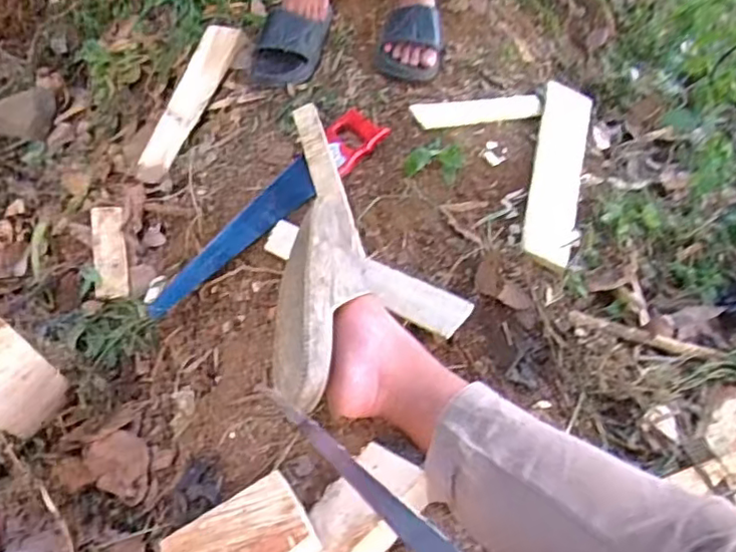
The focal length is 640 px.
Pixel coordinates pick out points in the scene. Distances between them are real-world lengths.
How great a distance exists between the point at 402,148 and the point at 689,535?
27.66 inches

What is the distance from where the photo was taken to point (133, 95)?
1.36 metres

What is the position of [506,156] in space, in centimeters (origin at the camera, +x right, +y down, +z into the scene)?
(23.6, -20.4, 109.4)

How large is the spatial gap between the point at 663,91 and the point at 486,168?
2.456 ft

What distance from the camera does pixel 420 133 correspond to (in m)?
1.07

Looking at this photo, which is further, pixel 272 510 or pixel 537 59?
pixel 537 59

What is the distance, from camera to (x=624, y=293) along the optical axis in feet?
3.07

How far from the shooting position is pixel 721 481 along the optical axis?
781 millimetres

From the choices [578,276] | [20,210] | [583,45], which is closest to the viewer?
[578,276]

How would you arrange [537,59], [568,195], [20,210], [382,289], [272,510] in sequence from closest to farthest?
[272,510] → [382,289] → [568,195] → [20,210] → [537,59]

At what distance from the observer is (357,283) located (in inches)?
30.34

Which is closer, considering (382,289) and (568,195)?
(382,289)

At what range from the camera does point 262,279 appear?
3.076ft

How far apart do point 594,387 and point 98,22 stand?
128.7 cm

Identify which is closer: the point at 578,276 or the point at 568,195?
the point at 578,276

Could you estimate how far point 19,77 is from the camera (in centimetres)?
154.6

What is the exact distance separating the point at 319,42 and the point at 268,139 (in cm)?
23.1

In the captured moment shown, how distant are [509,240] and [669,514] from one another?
1.563 feet

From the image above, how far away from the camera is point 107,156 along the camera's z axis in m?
1.28

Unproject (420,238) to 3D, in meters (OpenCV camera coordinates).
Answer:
(0.076, -0.055, 0.934)

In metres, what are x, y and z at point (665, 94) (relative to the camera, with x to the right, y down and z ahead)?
(0.710, -0.433, 1.536)

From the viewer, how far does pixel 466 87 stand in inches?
46.68

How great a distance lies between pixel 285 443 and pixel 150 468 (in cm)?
22.1
